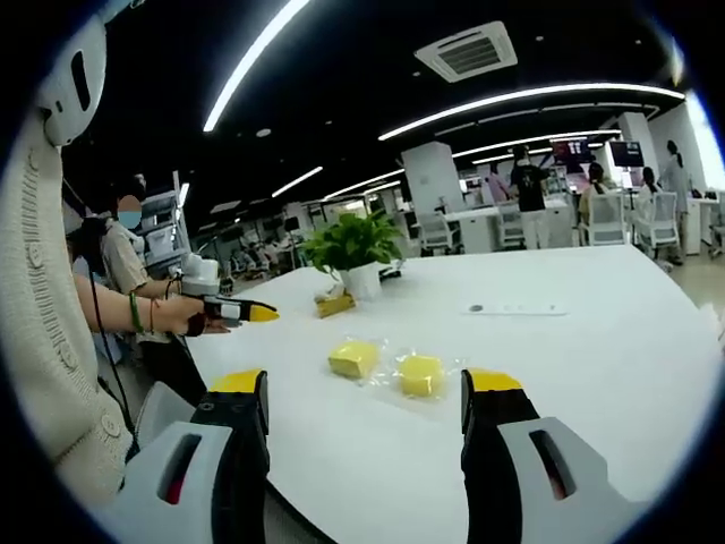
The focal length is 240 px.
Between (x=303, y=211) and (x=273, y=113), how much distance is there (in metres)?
3.118

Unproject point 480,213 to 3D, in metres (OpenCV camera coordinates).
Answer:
(1.605, -0.743, 2.959)

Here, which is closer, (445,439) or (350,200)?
(445,439)

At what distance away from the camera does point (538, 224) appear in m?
2.241

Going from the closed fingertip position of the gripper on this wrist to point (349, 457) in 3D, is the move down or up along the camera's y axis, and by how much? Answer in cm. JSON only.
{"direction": "down", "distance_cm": 20.8}

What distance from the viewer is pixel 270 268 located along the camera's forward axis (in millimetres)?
5413

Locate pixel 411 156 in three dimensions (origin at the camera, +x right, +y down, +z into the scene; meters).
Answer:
(1.141, -2.646, 5.218)

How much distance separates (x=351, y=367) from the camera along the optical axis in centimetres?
44.7

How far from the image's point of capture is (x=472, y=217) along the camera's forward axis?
2938 mm

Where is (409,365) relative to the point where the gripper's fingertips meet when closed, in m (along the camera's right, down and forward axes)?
(0.068, 0.114, 0.258)

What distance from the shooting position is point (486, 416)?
6.5 centimetres

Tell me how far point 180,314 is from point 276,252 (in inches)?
214.57

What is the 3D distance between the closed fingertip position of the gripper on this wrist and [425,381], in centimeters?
26.2

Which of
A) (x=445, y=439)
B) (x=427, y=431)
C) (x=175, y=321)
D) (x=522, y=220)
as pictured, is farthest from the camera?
(x=522, y=220)

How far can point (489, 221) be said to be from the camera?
2871 mm

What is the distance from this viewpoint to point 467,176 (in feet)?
17.100

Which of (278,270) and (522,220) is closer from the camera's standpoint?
(522,220)

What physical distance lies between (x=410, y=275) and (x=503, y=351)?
67.0 centimetres

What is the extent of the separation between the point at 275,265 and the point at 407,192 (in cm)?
358.6

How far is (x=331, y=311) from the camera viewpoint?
81.5cm

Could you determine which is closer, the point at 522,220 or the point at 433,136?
the point at 522,220

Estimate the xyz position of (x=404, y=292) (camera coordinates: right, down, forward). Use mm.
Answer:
(147, 91, 851)

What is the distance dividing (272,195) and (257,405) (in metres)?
6.002

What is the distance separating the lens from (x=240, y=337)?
2.589ft

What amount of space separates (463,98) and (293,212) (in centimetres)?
451.1

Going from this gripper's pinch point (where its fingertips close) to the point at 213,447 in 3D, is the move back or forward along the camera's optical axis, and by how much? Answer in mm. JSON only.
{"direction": "back", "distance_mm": 82}

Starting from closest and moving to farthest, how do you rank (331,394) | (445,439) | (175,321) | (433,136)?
(445,439), (175,321), (331,394), (433,136)
